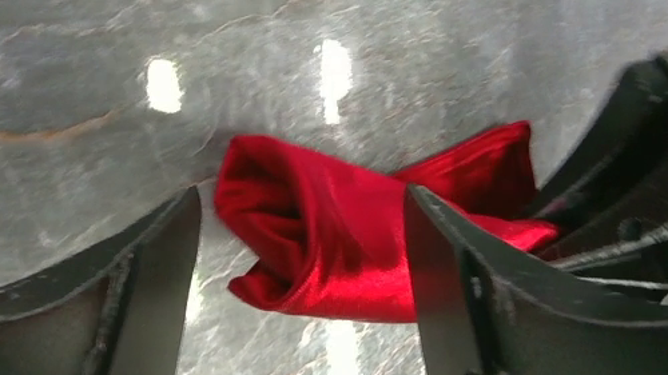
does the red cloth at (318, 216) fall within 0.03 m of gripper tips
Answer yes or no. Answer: Yes.
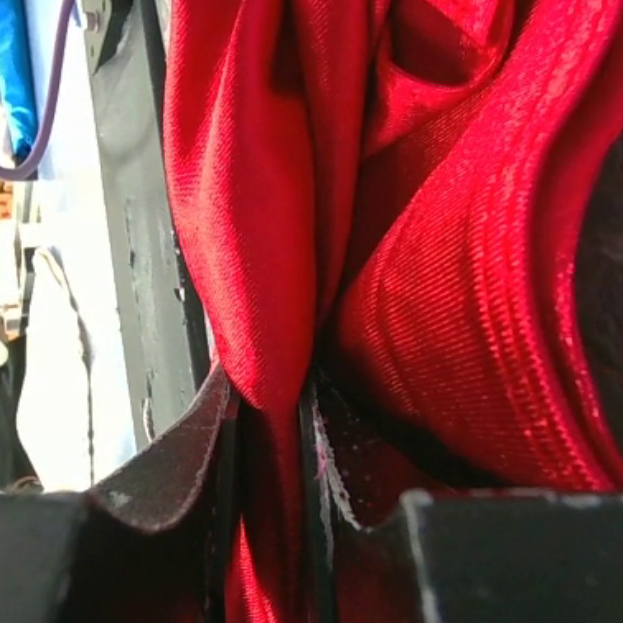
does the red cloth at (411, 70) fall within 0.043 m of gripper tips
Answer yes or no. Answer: No.
